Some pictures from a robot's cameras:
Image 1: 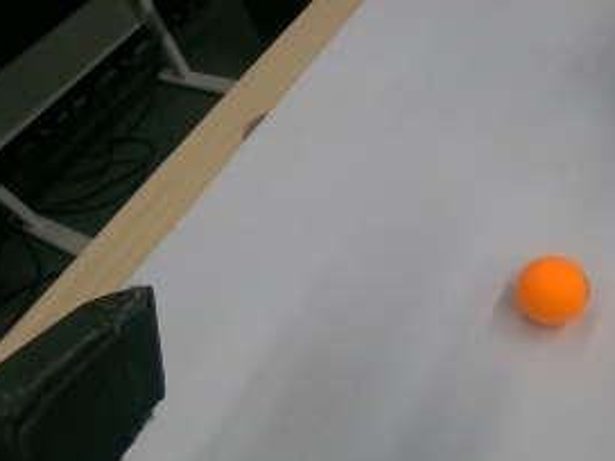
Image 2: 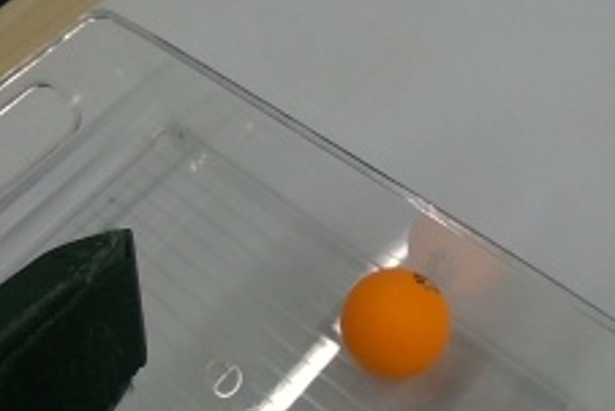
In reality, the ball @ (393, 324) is 4 cm wide.
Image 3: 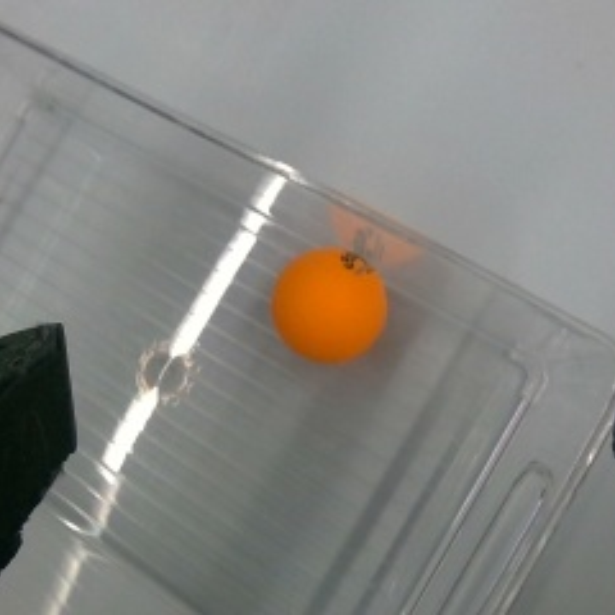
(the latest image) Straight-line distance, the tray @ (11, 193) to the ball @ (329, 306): 17 cm.
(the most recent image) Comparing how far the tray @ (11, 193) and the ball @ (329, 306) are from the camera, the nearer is the ball.
